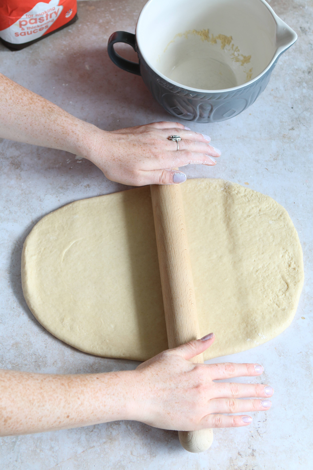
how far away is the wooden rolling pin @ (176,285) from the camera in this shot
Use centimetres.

56.5 cm.

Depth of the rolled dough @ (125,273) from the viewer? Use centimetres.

62.3 cm.

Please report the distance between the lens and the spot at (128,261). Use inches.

24.8 in.

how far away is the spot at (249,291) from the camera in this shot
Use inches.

24.0 in.

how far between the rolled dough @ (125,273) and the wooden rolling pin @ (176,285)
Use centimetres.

8.9 cm.

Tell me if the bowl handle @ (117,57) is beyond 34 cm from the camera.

Yes.

